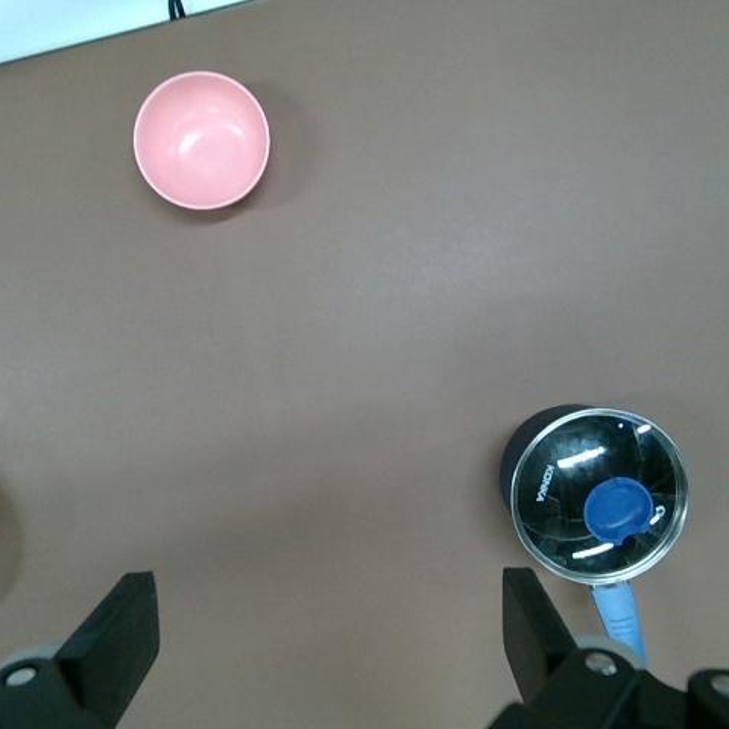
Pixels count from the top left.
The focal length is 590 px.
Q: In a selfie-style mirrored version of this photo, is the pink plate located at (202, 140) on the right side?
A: yes
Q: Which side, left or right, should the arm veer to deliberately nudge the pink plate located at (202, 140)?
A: left
